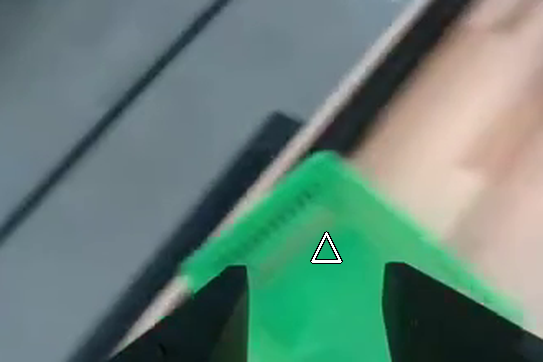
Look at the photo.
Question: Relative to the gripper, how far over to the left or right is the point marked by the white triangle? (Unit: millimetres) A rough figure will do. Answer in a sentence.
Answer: The side offset from the fingertips to the point marked by the white triangle works out to 30 mm to the right.

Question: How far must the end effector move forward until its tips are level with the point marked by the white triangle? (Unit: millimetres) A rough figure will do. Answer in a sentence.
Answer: The forward offset of the point marked by the white triangle from the gripper's fingertips along the gripper's pointing direction is 223 mm.

